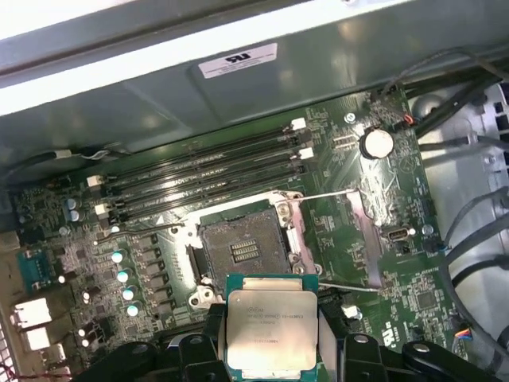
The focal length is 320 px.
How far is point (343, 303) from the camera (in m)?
0.226
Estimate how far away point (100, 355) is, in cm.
23.7
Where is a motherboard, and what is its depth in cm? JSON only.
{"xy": [382, 239], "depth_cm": 23.4}
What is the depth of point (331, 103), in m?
0.230
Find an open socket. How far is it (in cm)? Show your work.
Pixel: (242, 251)
Endpoints: (190, 262), (303, 231)
Apparent size = √((303 - 190)² + (262 - 231)²) = 117 px
Actual size ≈ 8.6 cm
Distance from the camera = focal length × actual size / apparent size = 320 × 8.6 / 117 = 23.5 cm
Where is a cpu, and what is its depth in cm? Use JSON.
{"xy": [270, 314], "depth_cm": 14.9}
